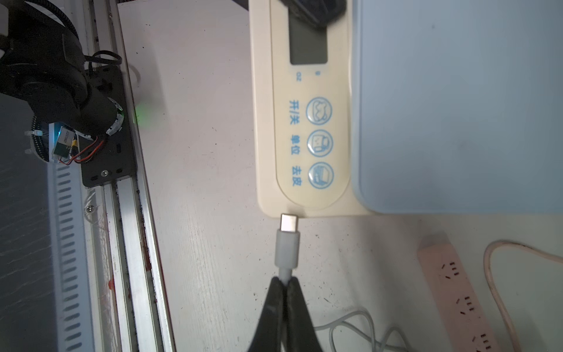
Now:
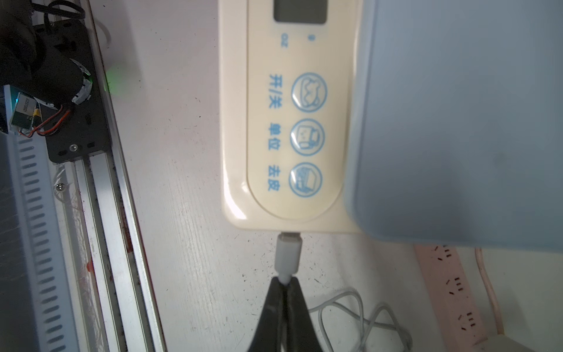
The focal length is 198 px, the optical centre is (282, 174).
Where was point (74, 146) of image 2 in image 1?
[105, 172]
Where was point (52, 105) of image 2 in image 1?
[89, 136]
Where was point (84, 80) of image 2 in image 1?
[118, 115]
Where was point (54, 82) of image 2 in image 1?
[94, 118]
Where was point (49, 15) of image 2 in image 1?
[92, 63]
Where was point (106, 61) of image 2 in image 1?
[136, 98]
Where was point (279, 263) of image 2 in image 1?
moved
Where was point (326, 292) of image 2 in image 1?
[336, 312]
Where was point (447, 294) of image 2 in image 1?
[458, 314]
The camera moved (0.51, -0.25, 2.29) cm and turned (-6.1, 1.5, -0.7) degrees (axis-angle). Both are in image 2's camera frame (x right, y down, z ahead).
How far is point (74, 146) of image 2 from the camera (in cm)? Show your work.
Match in image 1: (105, 172)
Lens distortion: small
With the camera's turn undone = (105, 172) rotated by (6.1, -1.5, 0.7) degrees = (94, 148)
Parallax in x = 94 - 74 = 20 px
Pixels from centre = 94 - 282 = -188 px
Depth = (focal length * move right - pixels from centre * move ahead) / parallax = (198 * 0.51 - (-188) * 2.29) / 20 = (100.98 - (-430.52)) / 20 = 531.5 / 20 = 26.6 cm
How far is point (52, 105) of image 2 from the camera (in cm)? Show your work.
Match in image 1: (89, 136)
Lens distortion: small
With the camera's turn undone = (89, 136) rotated by (6.1, -1.5, 0.7) degrees = (74, 110)
Parallax in x = 74 - 52 = 22 px
Pixels from centre = 74 - 282 = -208 px
Depth = (focal length * move right - pixels from centre * move ahead) / parallax = (198 * 0.51 - (-208) * 2.29) / 22 = (100.98 - (-476.32)) / 22 = 577.3 / 22 = 26.2 cm
